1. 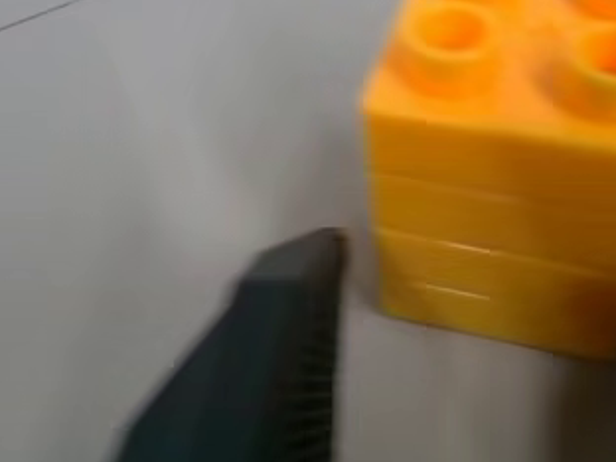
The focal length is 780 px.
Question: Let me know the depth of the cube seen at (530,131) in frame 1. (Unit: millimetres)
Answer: Roughly 76 mm from the viewpoint.

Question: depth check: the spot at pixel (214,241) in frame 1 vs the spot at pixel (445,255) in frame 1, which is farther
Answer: The spot at pixel (214,241) in frame 1 sits farther back.

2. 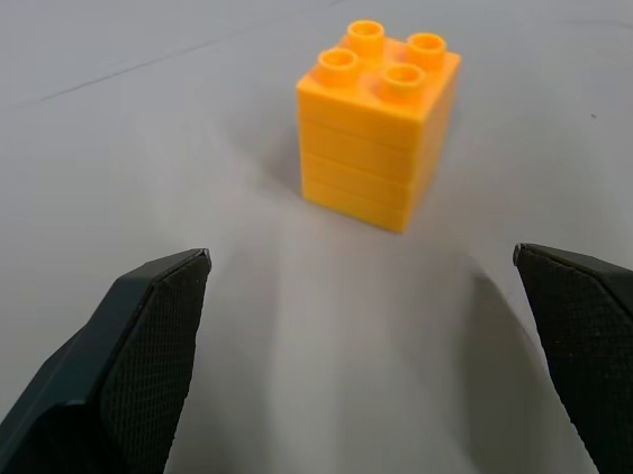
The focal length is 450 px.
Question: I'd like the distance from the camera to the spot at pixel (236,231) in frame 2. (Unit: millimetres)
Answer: The depth is 131 mm.

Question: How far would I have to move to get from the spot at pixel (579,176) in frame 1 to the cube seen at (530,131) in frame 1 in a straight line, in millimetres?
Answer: It comes to 7 mm.

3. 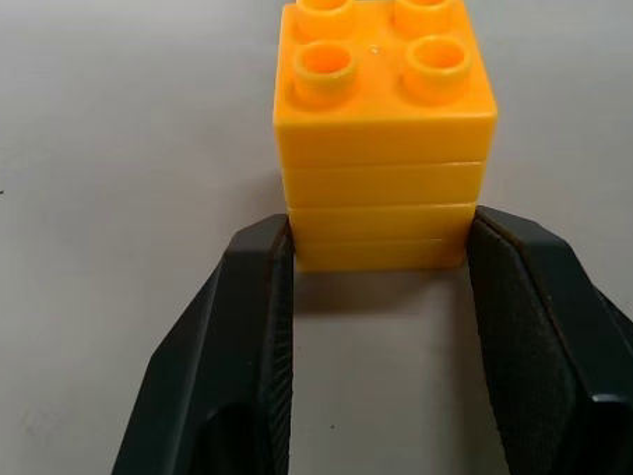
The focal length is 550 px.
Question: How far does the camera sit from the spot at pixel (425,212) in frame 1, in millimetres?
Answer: That's 91 mm.

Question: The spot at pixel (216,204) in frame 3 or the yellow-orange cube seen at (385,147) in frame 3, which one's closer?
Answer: the yellow-orange cube seen at (385,147) in frame 3

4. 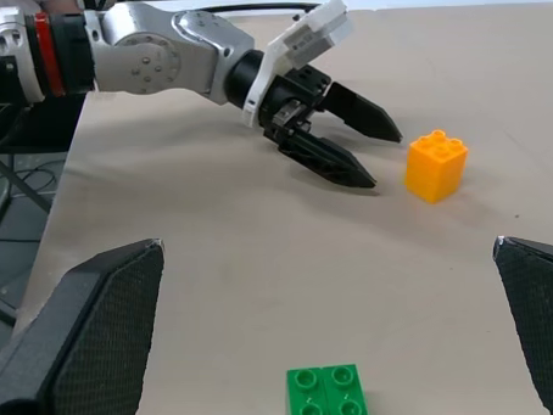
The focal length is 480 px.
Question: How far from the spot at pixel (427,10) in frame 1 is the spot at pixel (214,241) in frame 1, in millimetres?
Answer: Looks like 50 mm.

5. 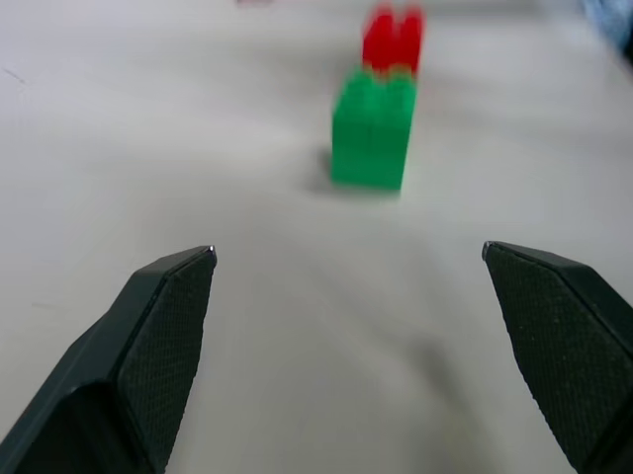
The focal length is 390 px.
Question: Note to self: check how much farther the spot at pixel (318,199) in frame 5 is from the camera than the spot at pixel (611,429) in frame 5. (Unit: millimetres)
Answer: 104 mm, approximately.

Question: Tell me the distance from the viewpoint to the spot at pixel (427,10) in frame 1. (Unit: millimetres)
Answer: It's 85 mm away.

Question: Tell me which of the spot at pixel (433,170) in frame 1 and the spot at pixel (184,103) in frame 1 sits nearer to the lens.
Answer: The spot at pixel (433,170) in frame 1 is closer.

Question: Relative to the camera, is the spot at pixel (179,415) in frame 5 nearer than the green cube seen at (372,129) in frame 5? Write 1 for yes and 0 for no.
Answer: 1

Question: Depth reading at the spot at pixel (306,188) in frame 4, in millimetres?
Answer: Looks like 369 mm.

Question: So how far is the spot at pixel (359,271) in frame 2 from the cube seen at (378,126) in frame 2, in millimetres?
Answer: ~38 mm

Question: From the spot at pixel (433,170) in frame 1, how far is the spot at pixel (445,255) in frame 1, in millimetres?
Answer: Around 15 mm.

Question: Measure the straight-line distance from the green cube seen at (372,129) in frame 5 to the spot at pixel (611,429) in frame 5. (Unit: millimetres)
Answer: They're about 122 mm apart.

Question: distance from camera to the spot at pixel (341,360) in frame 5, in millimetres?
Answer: Its depth is about 113 mm.

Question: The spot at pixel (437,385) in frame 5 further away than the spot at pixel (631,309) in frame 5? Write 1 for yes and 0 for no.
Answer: 1

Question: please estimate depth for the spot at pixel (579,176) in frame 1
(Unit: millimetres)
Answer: Its depth is about 76 mm.

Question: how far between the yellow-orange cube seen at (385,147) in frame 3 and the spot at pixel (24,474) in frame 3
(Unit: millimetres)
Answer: Approximately 73 mm.

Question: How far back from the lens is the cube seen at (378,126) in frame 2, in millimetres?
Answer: Roughly 105 mm.

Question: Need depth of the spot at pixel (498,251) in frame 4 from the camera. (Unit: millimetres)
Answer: Somewhere near 101 mm.

